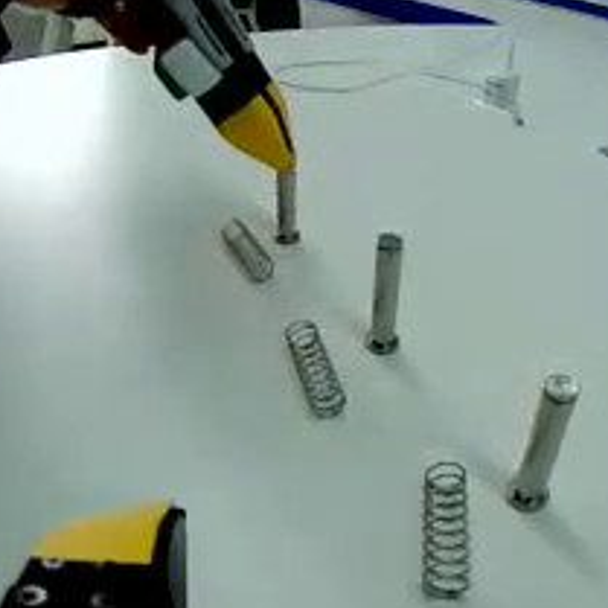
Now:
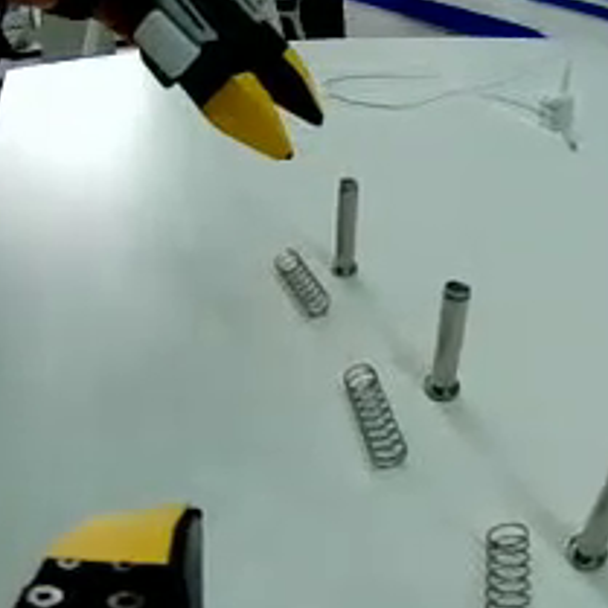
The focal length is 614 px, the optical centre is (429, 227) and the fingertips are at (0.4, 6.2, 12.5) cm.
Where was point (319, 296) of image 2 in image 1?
[264, 262]
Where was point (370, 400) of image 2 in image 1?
[311, 354]
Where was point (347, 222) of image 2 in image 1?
[287, 192]
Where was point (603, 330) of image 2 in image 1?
[544, 287]
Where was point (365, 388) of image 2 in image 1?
[305, 343]
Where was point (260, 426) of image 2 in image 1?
[206, 383]
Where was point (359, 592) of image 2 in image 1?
[300, 535]
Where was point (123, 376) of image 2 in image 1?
[77, 346]
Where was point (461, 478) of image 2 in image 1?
[399, 425]
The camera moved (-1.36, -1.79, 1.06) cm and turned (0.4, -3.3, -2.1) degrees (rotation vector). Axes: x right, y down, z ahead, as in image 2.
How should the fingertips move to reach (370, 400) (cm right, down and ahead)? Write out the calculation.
In image 1: (311, 354)
Lens distortion: small
Corrected for the turn = (311, 354) rotated by (-0.4, 3.3, 2.1) degrees = (343, 354)
Parallax in y = 354 - 400 = -46 px
Pixels from centre = 354 - 227 = 127 px
Depth = (focal length * move down - pixels from centre * move ahead) / parallax = (614 * (-1.79) - 127 * 1.06) / (-46) = (-1099.06 - 134.62) / (-46) = -1233.68 / (-46) = 26.8 cm
Right of the camera ≈ -2.7 cm
Down from the camera ≈ 7.7 cm
Offset = (right, down, depth) - fingertips = (-2.7, 7.7, 26.8) - (0.4, 6.2, 12.5) = (-3.1, 1.5, 14.3) cm
Would closing now pinch that exact spot? no
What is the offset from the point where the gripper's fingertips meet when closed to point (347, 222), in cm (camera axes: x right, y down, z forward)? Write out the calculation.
In image 1: (287, 192)
Lens distortion: small
Corrected for the turn = (287, 192) rotated by (-0.4, 3.3, 2.1) degrees = (325, 192)
Parallax in y = 192 - 222 = -30 px
Pixels from centre = 192 - 227 = -35 px
Depth = (focal length * move down - pixels from centre * move ahead) / parallax = (614 * (-1.79) - (-35) * 1.06) / (-30) = (-1099.06 - (-37.1)) / (-30) = -1061.96 / (-30) = 35.4 cm
Right of the camera = (x - centre x) * depth / focal length = (347 - 429) * 35.4 / 614 = -4.7 cm
Down from the camera = (y - centre y) * depth / focal length = (222 - 227) * 35.4 / 614 = -0.3 cm
Offset = (right, down, depth) - fingertips = (-4.7, -0.3, 35.4) - (0.4, 6.2, 12.5) = (-5.1, -6.5, 22.9) cm
Would closing now pinch that exact spot? no
